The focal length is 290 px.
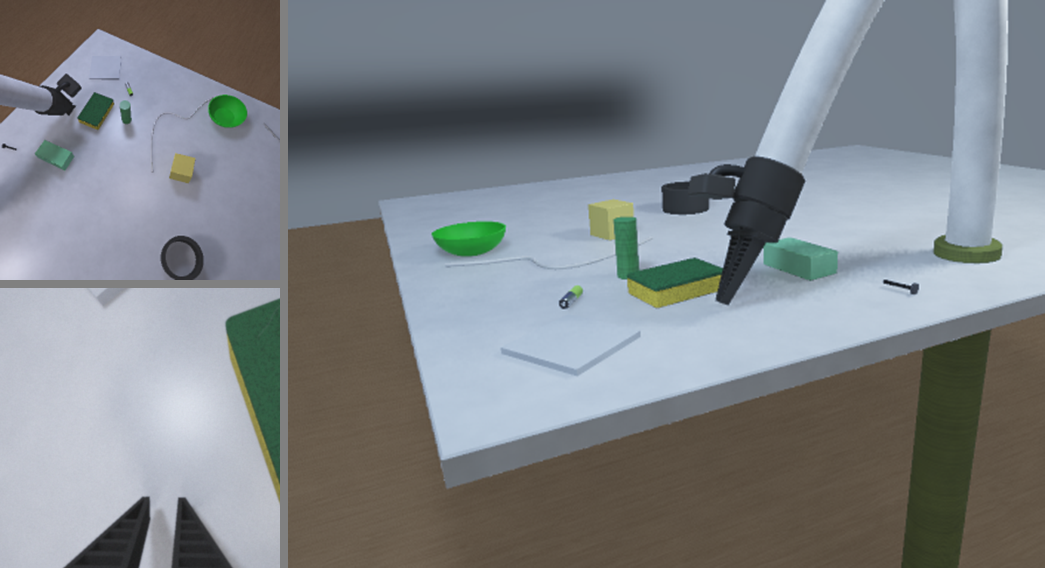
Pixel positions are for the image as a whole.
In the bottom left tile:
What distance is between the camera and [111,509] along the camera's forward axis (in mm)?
135

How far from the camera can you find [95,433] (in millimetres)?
150

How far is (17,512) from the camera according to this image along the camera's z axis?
0.15 metres

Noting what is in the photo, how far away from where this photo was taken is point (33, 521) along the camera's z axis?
0.15 m

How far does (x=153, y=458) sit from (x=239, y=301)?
90mm

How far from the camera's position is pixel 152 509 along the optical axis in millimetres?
127

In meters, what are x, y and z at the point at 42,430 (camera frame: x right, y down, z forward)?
(-0.051, 0.002, 0.162)

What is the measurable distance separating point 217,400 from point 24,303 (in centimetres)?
14.1

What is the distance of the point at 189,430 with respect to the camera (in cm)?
13.2

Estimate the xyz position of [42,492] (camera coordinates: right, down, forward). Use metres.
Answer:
(-0.048, 0.033, 0.151)

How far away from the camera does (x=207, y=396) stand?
133 millimetres

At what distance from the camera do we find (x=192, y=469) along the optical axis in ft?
0.41

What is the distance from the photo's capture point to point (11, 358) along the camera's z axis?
0.19 meters

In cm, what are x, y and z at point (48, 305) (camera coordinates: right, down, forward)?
(-5.4, -7.4, 18.8)
